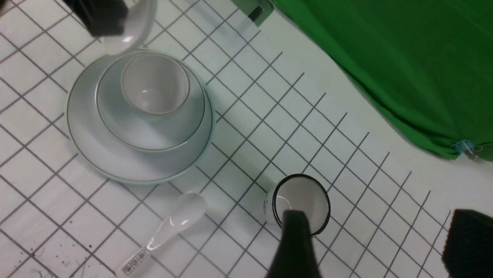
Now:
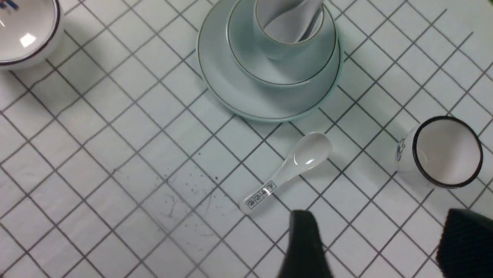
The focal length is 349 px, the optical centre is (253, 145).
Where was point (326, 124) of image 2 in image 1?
[203, 180]
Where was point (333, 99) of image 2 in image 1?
[209, 157]
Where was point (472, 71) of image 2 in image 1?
[326, 126]
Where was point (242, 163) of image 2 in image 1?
[118, 228]
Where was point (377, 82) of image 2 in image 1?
[247, 139]
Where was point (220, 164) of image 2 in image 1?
[94, 230]
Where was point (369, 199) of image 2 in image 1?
[243, 249]
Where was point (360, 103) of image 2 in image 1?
[233, 159]
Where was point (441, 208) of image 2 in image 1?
hidden
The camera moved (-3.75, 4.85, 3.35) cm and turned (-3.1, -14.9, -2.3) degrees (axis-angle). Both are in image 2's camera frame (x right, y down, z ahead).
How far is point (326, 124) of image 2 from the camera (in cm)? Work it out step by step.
Same point in image 1: (203, 180)
Lens distortion: small
With the camera's turn undone = (203, 180) rotated by (3.1, 14.9, 2.3) degrees = (293, 161)
Parallax in y = 161 − 124 = 37 px
Pixels from centre = 161 − 145 = 16 px
Depth = (focal length × move down − pixels from centre × move ahead) / parallax = (349 × 4.85 − 16 × 3.35) / 37 = (1692.65 − 53.6) / 37 = 1639.05 / 37 = 44.3 cm
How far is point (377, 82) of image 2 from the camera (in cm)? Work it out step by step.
Same point in image 1: (247, 139)
Lens distortion: small
With the camera's turn undone = (247, 139) rotated by (3.1, 14.9, 2.3) degrees = (340, 121)
Parallax in y = 121 − 82 = 39 px
Pixels from centre = 121 − 145 = -24 px
Depth = (focal length × move down − pixels from centre × move ahead) / parallax = (349 × 4.85 − (-24) × 3.35) / 39 = (1692.65 − (-80.4)) / 39 = 1773.05 / 39 = 45.5 cm
